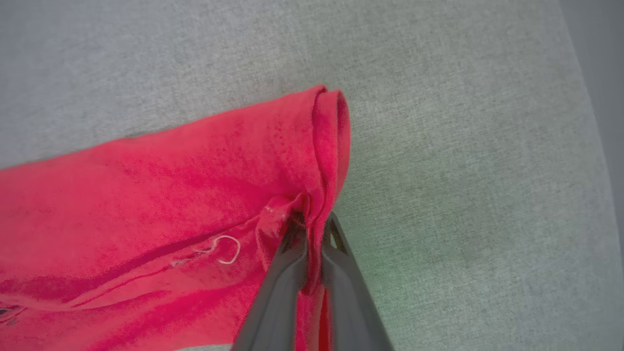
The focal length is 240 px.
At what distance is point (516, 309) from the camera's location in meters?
0.14

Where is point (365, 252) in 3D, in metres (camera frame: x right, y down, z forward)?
(0.032, 0.044, 0.138)

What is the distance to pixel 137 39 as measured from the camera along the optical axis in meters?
0.16

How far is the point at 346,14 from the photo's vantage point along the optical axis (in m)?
0.15

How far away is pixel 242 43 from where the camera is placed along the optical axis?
0.495 feet

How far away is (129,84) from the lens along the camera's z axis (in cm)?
15.4

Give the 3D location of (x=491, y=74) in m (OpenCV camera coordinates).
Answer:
(0.107, -0.060, 0.139)

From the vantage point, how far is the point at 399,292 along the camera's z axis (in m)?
0.14

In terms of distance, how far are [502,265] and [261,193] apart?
143 millimetres

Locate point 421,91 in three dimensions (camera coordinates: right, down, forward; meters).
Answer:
(0.065, -0.049, 0.140)

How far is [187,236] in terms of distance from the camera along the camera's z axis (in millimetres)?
135

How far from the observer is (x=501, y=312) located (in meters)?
0.14

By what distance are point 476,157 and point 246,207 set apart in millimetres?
134

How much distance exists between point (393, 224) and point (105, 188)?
16.7 centimetres

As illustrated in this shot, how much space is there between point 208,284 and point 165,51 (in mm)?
149

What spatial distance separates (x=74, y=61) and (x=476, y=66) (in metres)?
0.26

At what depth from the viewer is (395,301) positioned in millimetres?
137

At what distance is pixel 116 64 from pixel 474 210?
24.4 centimetres
